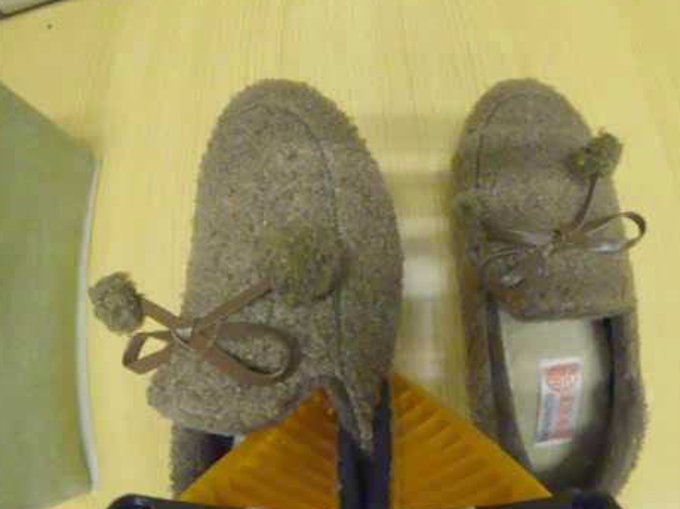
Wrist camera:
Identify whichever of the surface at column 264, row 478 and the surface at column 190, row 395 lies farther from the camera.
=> the surface at column 190, row 395
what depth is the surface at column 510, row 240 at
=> roughly 0.195 metres
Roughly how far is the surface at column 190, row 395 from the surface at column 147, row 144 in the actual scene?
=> roughly 0.226 metres
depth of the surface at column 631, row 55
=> roughly 0.283 metres
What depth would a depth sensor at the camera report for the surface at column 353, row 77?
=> roughly 0.297 metres
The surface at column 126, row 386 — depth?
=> roughly 0.275 metres
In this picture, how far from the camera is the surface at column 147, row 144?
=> roughly 0.302 metres
